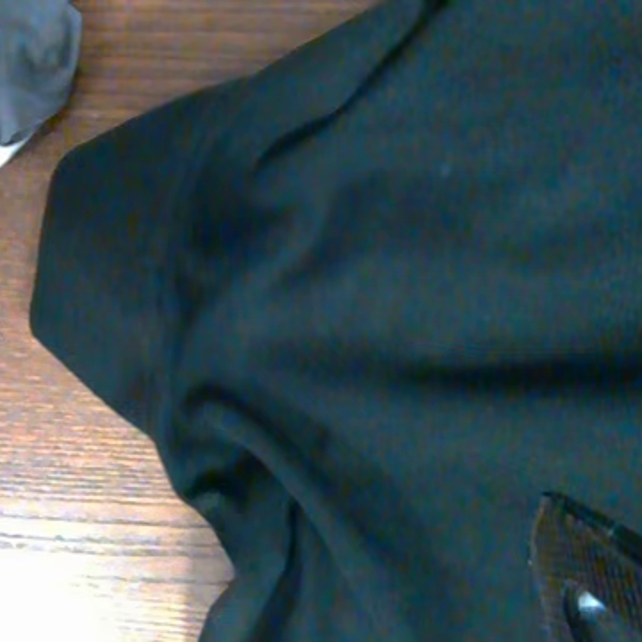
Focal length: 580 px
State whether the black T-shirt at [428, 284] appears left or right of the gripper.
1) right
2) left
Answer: 1
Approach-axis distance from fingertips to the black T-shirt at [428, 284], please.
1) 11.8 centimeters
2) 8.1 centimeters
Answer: 1
